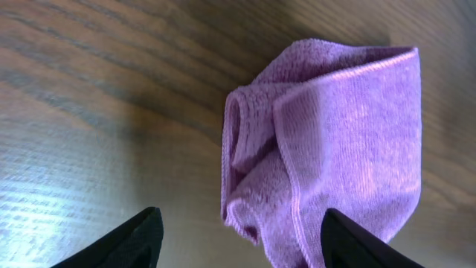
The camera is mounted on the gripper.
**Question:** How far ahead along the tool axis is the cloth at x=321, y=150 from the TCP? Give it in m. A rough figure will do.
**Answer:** 0.06 m.

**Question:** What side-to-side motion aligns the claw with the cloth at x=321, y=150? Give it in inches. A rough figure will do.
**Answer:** 2 in right to line up with the cloth at x=321, y=150.

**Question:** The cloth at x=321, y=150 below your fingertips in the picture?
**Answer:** No.

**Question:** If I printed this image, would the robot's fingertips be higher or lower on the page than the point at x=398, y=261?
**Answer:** The robot's fingertips are higher in the image.

